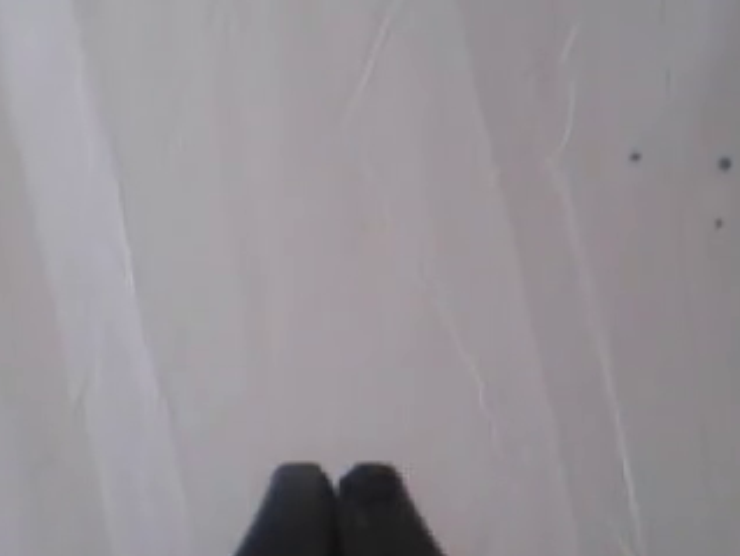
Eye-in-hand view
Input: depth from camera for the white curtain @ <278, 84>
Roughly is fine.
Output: 79 cm
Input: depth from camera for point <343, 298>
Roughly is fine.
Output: 80 cm
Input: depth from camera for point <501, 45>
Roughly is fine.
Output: 77 cm
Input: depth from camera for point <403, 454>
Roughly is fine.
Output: 81 cm
